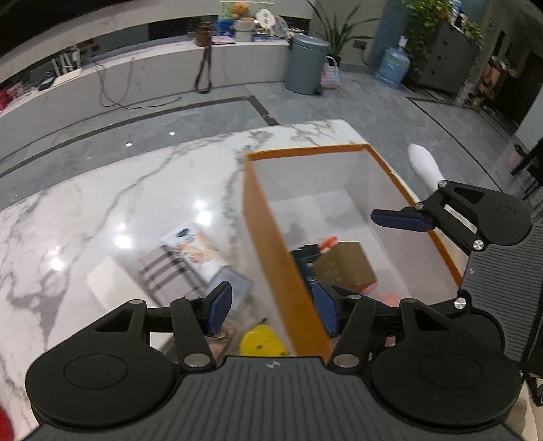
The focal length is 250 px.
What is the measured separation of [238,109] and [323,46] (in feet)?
2.269

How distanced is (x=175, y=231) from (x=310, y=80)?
1534 millimetres

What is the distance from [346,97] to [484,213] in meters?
1.848

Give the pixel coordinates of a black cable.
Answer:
[130,108]

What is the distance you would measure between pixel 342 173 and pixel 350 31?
6.025ft

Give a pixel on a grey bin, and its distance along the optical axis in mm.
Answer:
(305, 64), 1384 mm

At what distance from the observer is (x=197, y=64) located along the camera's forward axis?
4.237 ft

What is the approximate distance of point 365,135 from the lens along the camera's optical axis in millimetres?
1367

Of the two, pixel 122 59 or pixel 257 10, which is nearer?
pixel 122 59

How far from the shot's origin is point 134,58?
1078mm

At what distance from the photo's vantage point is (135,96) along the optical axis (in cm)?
124.8

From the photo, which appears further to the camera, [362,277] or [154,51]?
[154,51]

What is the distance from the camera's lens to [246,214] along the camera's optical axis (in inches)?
15.30

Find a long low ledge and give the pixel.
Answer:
[153, 74]

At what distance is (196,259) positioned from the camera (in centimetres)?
33.1

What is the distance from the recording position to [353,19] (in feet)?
4.777

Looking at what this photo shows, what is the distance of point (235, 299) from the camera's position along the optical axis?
0.938 ft

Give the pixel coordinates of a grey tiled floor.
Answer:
(339, 104)

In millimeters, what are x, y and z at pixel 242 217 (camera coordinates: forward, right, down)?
(411, -49, -14)

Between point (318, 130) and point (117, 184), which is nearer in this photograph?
point (117, 184)

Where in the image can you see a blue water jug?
(394,68)

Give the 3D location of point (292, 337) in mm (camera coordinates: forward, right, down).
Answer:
(292, 25, 137)

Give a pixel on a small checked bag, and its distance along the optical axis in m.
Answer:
(331, 73), 1.585 m
